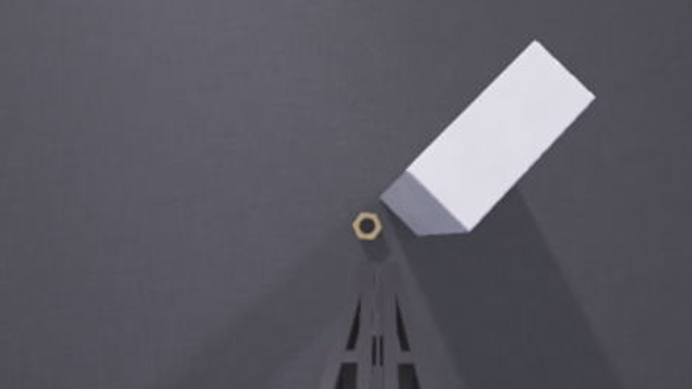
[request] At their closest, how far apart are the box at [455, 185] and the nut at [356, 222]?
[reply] approx. 0.4 in
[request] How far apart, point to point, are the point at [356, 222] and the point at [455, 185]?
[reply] approx. 5.0 in
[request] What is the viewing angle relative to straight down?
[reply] approx. 5 degrees
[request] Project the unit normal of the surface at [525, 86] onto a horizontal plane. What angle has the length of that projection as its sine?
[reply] approx. 0 degrees
